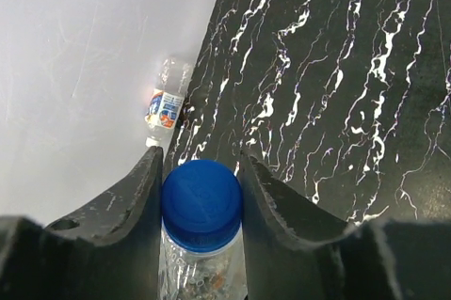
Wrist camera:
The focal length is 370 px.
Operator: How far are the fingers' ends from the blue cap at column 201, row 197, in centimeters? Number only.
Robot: 2.2
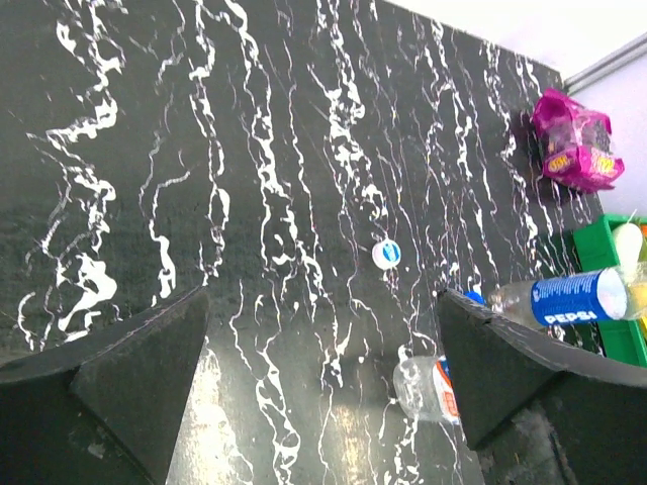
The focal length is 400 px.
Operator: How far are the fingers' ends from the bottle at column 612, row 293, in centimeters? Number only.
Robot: 38.9
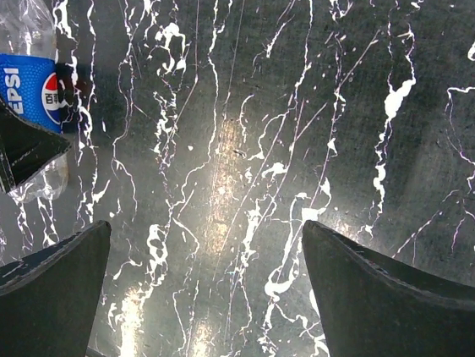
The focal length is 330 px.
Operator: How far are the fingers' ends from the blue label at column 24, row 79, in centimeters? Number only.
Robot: 26.2
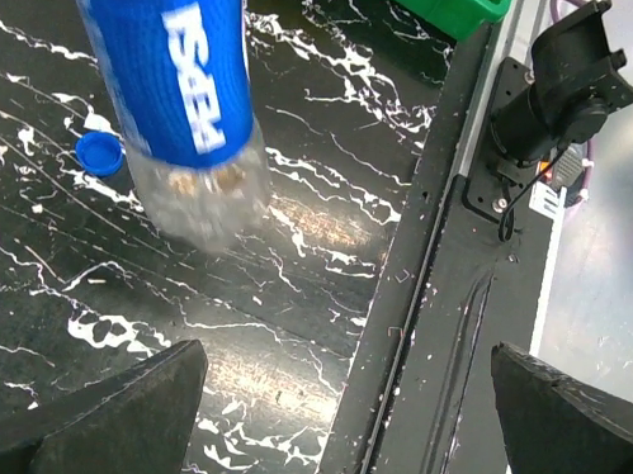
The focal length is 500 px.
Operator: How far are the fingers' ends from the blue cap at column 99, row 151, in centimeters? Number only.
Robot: 31.1
